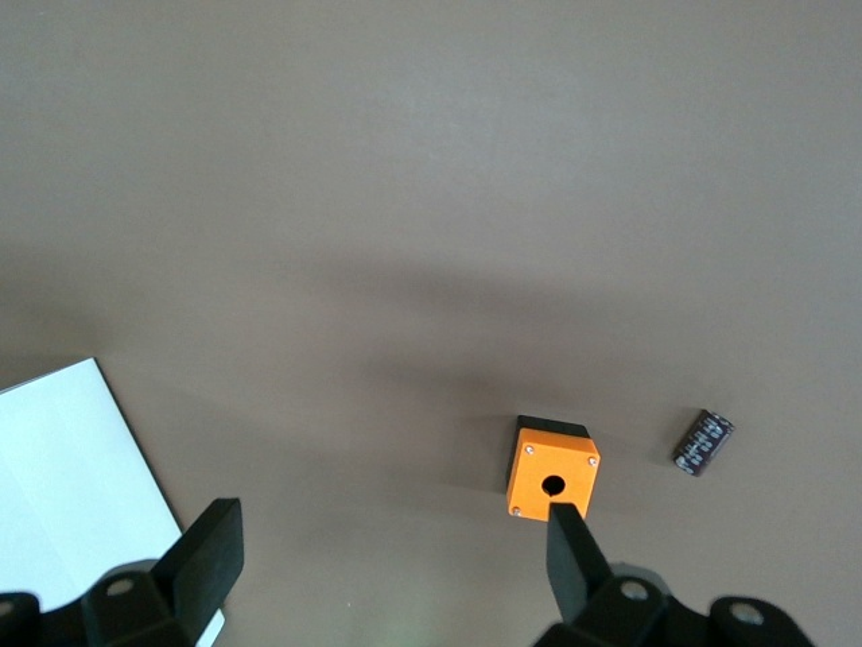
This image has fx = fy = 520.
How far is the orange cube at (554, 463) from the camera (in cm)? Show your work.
Real size ≈ 9.5 cm
Edges: (545, 520), (562, 422)
Size in the image = √((562 - 545)² + (520 - 422)²) = 99 px
Depth = focal length · real size / size in the image = 520 · 9.5 / 99 = 49.9 cm
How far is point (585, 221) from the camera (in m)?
0.481
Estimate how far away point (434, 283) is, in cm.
50.8
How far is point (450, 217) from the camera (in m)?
0.491
